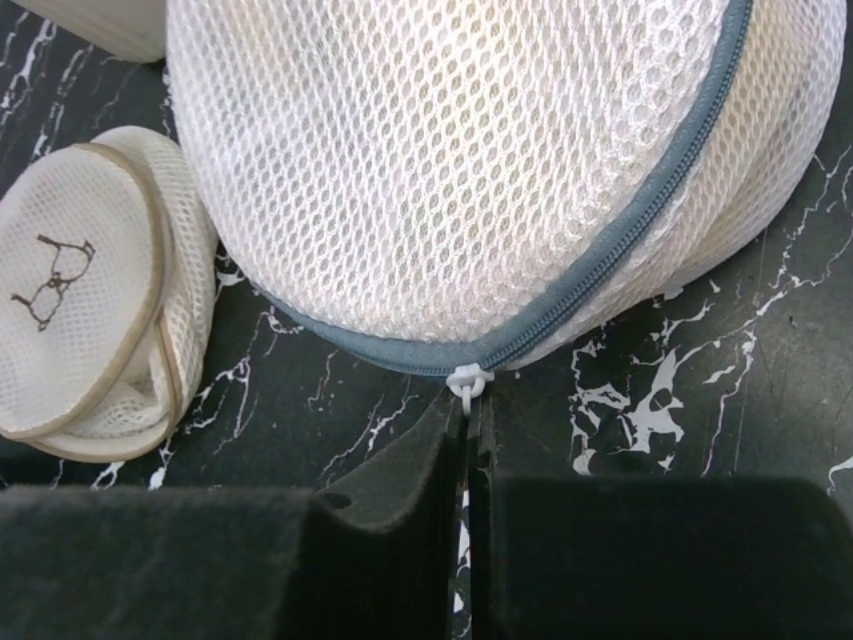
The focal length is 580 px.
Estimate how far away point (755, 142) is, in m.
0.130
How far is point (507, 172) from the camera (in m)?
0.126
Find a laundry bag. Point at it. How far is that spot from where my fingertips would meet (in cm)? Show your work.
Where the fingertips would meet: at (471, 392), depth ≈ 14.9 cm
Laundry bag: at (92, 276), depth ≈ 31.3 cm
Forward = object depth − fingertip depth = 31.3 − 14.9 = 16.4 cm
Right of the fingertips ≈ -21.7 cm
Down from the fingertips ≈ -4.4 cm
Total distance = √(forward² + right² + down²) = √(16.4² + (-21.7)² + (-4.4)²) = 27.6 cm
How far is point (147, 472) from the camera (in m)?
0.314
